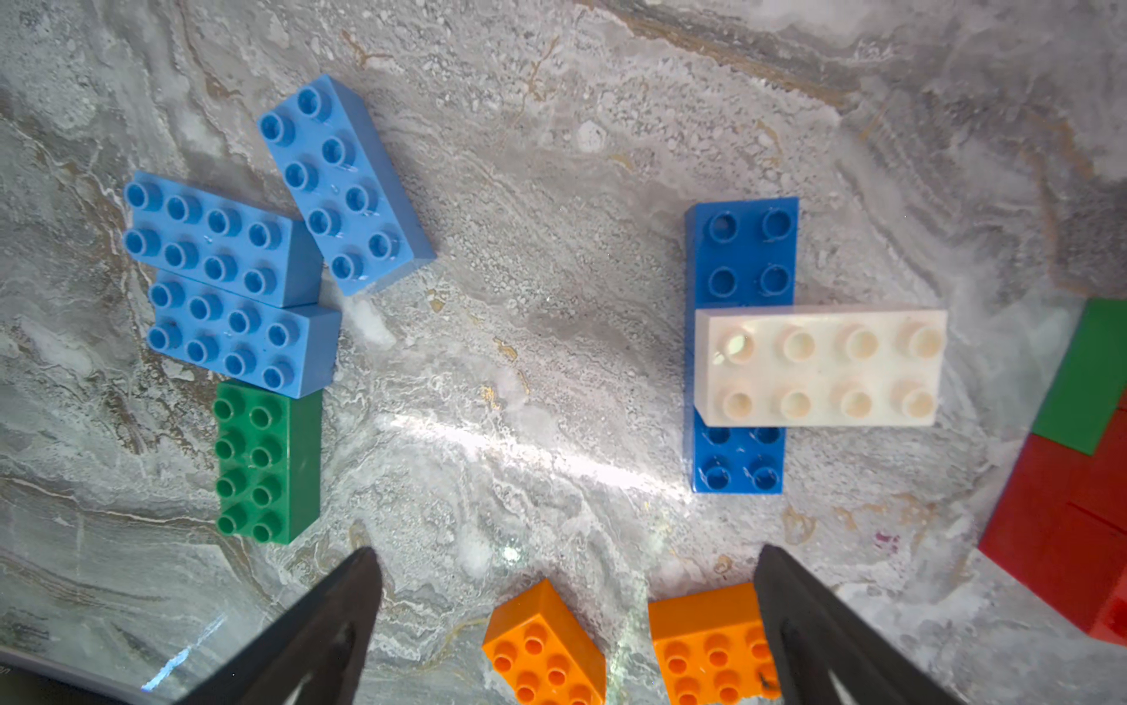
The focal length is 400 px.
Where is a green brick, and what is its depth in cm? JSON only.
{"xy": [267, 444], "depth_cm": 15.9}
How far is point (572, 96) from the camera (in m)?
0.144
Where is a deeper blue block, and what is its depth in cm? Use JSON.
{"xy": [319, 130], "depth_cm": 13.7}
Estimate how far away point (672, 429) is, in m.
0.162
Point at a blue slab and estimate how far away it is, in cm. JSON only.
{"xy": [225, 243], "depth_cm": 14.8}
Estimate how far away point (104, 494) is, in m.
0.199
